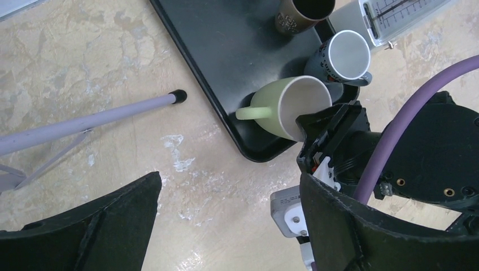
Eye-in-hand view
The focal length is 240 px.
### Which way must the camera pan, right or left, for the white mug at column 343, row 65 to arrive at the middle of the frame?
right

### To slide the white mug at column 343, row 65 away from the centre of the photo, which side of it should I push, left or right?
left

